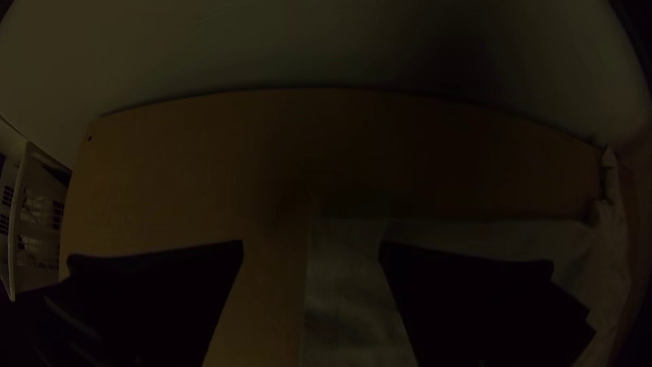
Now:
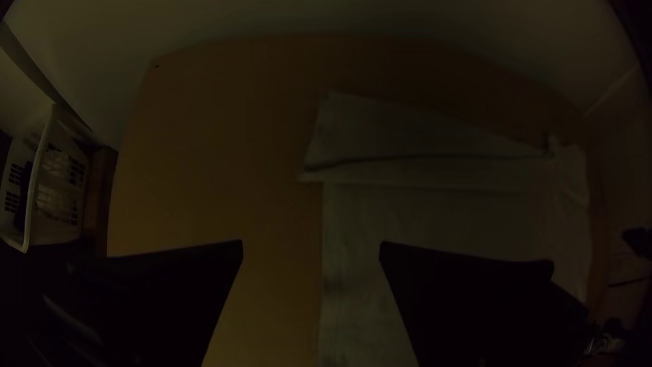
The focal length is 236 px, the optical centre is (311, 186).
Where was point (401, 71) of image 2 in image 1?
[494, 190]
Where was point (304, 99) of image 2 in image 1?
[296, 282]
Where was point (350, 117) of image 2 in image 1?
[386, 331]
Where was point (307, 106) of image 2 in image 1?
[300, 300]
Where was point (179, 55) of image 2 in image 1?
[114, 120]
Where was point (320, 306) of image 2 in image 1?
out of view
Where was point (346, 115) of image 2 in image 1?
[378, 328]
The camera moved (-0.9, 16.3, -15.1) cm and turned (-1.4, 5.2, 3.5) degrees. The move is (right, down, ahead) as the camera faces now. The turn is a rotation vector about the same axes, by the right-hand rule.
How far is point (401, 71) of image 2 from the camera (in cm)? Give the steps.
Same point in image 1: (494, 190)
Lens distortion: too large to triangulate
Estimated depth: about 30.3 cm
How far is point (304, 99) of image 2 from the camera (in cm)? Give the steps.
Same point in image 1: (296, 282)
Lens distortion: too large to triangulate
Estimated depth: about 28.1 cm
